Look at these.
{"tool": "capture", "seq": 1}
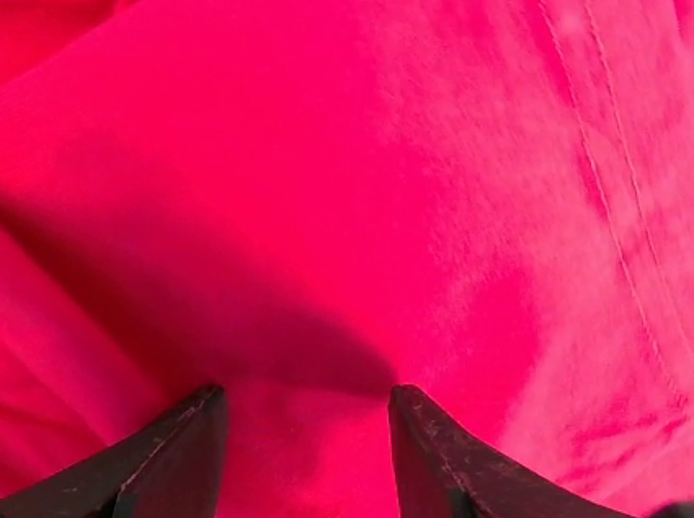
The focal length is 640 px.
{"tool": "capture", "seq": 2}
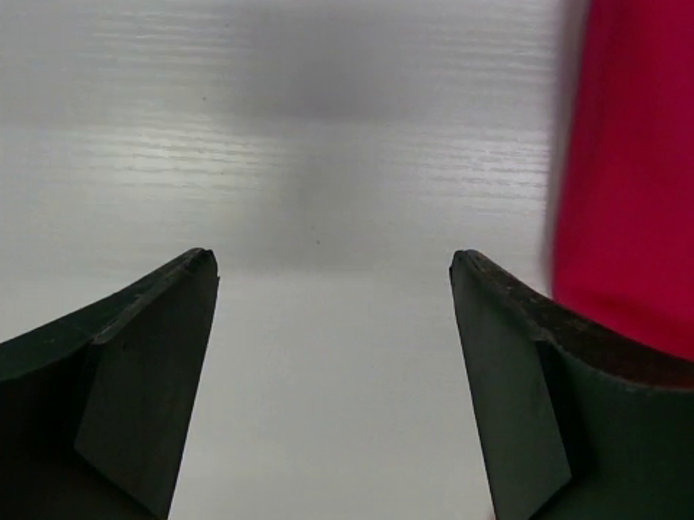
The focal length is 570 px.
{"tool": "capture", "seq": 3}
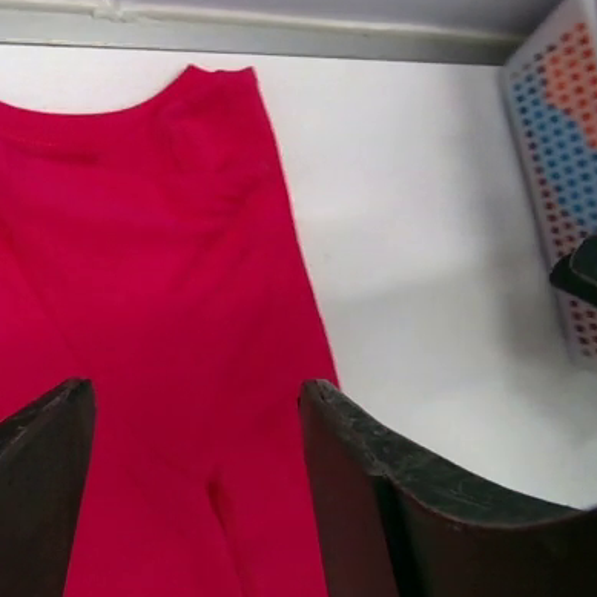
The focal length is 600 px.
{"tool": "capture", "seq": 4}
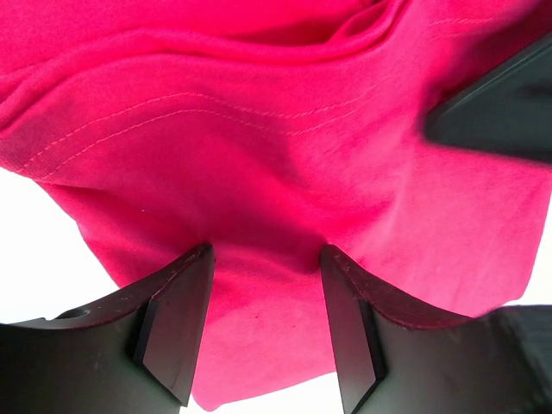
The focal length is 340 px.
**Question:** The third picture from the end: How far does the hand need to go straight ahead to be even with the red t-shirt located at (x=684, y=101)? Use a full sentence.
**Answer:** Only counting the approach direction, the red t-shirt located at (x=684, y=101) is forward of the fingertip plane by 51 mm.

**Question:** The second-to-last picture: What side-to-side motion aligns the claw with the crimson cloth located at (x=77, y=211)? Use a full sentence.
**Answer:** To be in line with the crimson cloth located at (x=77, y=211), the fingertips should slide 70 mm to the left.

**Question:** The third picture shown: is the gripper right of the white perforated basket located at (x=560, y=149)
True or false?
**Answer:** False.

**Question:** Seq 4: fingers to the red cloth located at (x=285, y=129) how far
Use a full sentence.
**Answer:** From the fingertips, the distance to the red cloth located at (x=285, y=129) comes to 56 mm.

